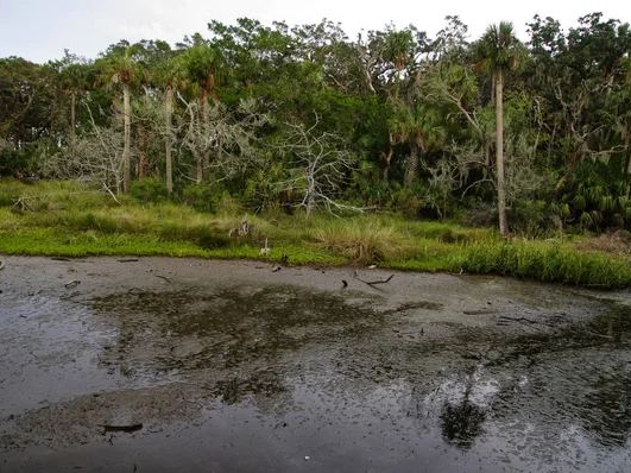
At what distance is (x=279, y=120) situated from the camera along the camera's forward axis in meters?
22.6

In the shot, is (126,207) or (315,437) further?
(126,207)

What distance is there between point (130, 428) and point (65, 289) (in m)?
5.46

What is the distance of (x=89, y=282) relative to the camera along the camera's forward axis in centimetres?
957

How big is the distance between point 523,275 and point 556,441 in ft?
26.7

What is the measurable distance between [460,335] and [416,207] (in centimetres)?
1565

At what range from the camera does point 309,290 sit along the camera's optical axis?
9.99 m

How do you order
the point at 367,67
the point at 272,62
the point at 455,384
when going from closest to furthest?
the point at 455,384
the point at 272,62
the point at 367,67

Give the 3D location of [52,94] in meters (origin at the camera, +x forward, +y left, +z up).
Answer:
(36.59, 20.05, 10.85)

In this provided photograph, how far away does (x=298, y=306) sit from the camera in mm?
8794

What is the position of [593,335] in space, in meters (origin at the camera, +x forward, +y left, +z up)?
(8.08, -4.63, -1.65)

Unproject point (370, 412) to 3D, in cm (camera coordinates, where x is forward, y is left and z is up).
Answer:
(507, -57, -185)

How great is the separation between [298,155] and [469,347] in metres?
14.2

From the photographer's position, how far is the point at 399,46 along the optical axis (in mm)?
26474

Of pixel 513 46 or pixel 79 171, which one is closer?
pixel 513 46

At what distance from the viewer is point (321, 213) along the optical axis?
1935cm

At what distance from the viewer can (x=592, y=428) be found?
502 centimetres

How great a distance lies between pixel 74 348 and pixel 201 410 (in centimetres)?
239

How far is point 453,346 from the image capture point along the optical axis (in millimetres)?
7117

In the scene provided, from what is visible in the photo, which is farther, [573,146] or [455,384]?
[573,146]

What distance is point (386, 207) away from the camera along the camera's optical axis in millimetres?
22429

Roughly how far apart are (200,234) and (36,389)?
8947mm

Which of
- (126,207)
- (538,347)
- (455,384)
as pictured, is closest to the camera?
(455,384)
